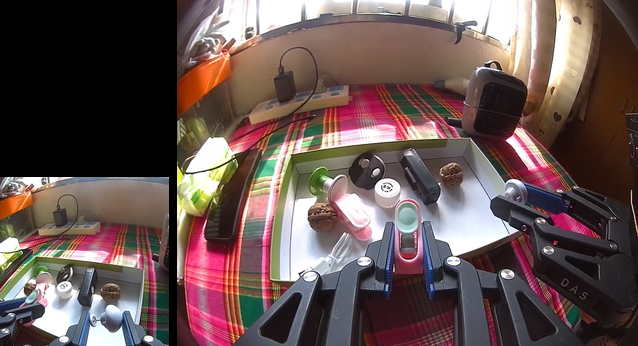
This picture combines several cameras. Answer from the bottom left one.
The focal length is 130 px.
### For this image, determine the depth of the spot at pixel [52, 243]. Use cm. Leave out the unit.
42.6

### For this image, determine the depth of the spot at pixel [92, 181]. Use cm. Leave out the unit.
45.0

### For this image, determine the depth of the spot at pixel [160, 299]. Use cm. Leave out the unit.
17.9

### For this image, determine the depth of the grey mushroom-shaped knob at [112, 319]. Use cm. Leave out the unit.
9.5

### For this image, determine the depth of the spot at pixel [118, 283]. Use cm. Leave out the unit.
22.1

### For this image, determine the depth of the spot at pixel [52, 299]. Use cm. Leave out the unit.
21.7

